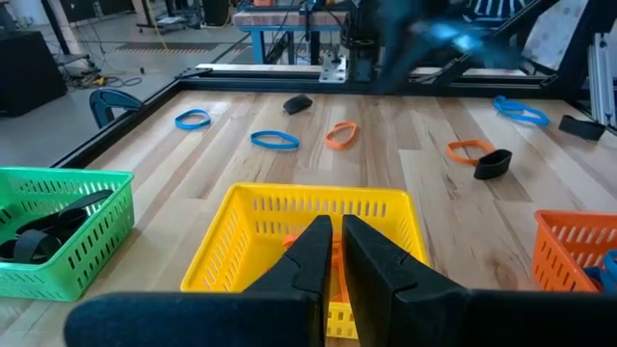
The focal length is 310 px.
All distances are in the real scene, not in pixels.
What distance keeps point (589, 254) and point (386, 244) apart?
0.860 feet

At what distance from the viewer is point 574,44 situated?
513 mm

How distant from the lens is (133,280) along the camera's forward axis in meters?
0.260

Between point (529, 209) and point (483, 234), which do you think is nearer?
point (483, 234)

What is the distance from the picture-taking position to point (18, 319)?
0.762 feet

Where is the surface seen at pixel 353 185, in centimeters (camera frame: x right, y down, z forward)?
(5.0, 1.1, 36.4)

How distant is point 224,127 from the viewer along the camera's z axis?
49.3cm

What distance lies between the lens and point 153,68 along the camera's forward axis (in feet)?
12.022

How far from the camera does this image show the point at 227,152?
428mm

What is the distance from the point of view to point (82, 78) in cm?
346.0

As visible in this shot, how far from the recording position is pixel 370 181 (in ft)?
1.212

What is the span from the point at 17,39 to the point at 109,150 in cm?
342.4

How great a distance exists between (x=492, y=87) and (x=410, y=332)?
0.628 meters

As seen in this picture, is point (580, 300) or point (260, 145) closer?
point (580, 300)

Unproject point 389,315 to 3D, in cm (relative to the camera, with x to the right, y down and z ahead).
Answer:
(1.6, 2.7, 6.1)

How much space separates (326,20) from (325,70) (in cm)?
105.7

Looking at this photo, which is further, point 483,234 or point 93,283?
point 483,234
